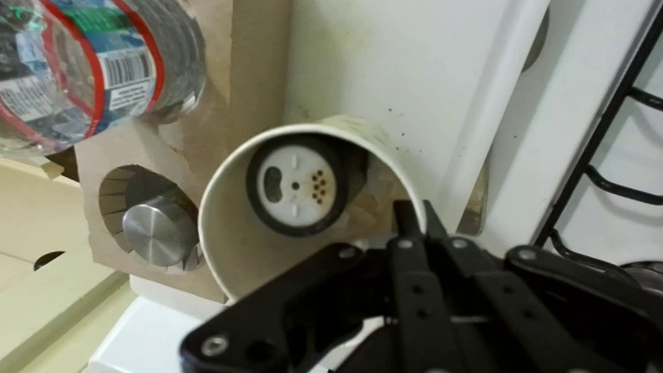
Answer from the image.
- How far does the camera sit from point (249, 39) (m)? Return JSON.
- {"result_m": 0.222}
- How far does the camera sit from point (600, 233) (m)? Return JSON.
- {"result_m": 0.327}
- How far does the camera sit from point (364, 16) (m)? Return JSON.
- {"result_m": 0.257}
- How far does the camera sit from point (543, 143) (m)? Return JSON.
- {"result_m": 0.291}
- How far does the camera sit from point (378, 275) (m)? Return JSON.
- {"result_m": 0.121}
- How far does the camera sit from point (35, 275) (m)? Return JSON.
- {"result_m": 0.561}
